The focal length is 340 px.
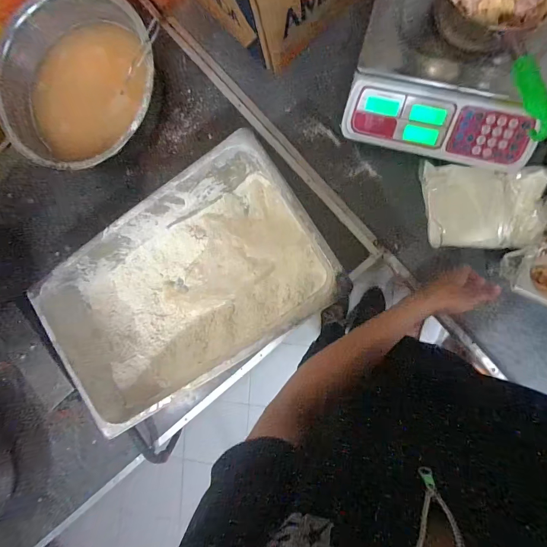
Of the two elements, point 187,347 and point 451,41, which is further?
point 187,347

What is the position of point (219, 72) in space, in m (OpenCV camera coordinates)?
(-0.112, -0.420, 0.701)

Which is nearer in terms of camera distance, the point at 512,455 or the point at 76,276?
the point at 512,455

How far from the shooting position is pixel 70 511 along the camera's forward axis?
82.7 centimetres

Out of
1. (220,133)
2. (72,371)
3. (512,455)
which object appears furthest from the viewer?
(220,133)

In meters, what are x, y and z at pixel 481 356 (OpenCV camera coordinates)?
(0.398, 0.160, 0.644)

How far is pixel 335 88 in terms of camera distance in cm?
65.5

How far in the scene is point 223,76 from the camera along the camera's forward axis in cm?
70.1

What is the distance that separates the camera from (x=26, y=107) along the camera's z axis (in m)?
0.671

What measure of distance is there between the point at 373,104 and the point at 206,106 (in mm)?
350

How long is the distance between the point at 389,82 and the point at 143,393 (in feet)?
2.428

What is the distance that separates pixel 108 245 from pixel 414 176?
597 mm

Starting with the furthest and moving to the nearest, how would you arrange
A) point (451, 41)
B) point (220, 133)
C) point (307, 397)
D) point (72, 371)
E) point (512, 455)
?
point (220, 133), point (72, 371), point (451, 41), point (307, 397), point (512, 455)

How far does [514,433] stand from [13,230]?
950 mm

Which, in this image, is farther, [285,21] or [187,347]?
[187,347]

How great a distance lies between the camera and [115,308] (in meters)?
0.746

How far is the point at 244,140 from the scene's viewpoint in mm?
567

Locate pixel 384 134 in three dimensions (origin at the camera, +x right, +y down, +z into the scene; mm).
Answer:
(204, -254, 616)

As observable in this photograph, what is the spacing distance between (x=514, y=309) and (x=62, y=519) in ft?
3.668

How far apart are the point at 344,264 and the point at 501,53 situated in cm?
41.1

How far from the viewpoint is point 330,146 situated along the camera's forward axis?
67.6cm

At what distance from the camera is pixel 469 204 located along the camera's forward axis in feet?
1.987

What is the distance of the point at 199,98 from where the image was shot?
0.716m
